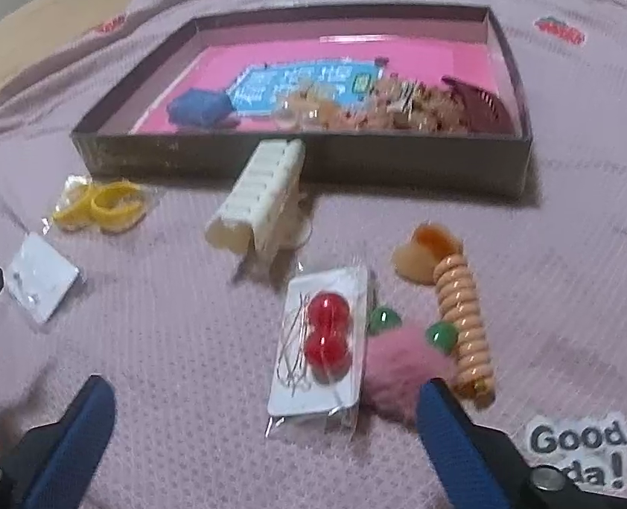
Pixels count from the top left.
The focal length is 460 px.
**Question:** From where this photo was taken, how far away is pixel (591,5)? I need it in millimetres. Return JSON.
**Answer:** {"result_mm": 432}

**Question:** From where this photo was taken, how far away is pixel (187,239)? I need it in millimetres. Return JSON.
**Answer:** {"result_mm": 252}

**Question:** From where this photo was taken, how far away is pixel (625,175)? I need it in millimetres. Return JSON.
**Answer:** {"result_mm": 237}

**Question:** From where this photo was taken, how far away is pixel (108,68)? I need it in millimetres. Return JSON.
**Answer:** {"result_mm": 442}

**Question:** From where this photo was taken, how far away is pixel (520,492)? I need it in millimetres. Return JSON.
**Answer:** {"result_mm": 69}

